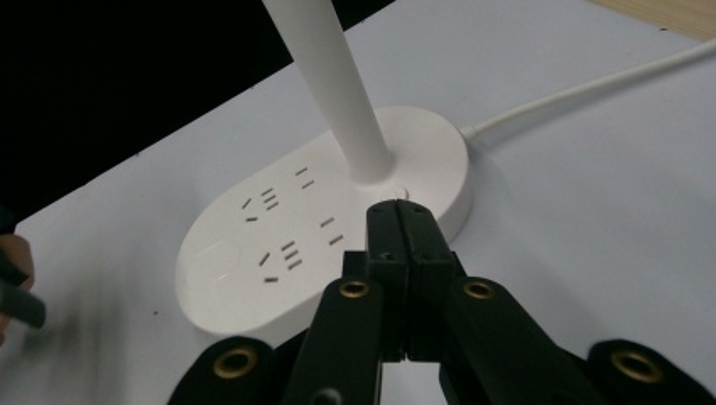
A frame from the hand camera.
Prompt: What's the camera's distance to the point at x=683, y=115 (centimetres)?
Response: 19.9cm

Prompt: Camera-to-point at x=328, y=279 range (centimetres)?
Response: 17.7cm

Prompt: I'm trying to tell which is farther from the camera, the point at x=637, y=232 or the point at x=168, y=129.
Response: The point at x=168, y=129

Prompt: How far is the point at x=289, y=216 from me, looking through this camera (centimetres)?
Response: 20.6cm

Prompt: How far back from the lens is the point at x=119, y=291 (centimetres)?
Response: 25.9cm

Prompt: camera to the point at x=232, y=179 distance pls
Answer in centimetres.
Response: 28.8cm

